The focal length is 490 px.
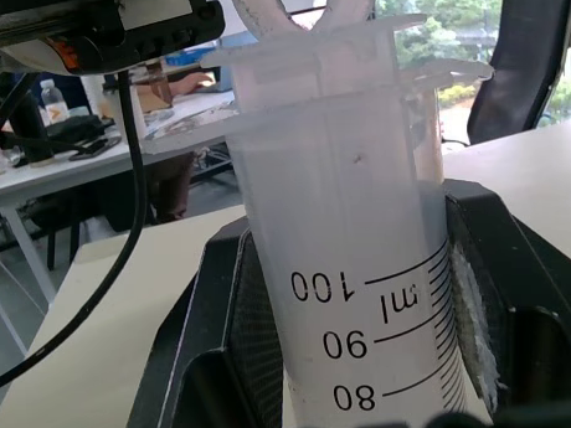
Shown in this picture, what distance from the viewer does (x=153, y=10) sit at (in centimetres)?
12.2

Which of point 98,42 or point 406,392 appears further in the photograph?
point 98,42

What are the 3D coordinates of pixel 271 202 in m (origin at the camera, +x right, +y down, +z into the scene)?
(-0.002, -0.002, 0.075)

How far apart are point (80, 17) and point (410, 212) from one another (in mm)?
90

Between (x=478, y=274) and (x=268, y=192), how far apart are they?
3.3 cm

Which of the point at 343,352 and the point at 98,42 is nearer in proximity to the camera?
the point at 343,352

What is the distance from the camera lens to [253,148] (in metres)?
0.073

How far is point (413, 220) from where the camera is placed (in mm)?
74

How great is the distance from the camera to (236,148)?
0.075 m

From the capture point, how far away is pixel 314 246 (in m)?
0.074

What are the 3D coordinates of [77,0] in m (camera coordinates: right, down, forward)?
(-0.044, -0.045, 0.103)

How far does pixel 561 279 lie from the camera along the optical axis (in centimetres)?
6.3

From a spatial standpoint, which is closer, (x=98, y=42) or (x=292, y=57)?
(x=292, y=57)

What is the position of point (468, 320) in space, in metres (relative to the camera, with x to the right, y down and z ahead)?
(0.029, 0.017, 0.078)

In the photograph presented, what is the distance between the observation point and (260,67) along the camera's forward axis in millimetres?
70

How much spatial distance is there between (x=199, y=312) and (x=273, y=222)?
0.68 inches

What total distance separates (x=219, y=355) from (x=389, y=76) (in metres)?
0.044

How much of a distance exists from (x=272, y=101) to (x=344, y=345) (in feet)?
0.130

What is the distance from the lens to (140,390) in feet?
0.205

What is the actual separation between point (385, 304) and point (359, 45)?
0.127 feet

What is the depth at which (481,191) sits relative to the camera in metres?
0.081
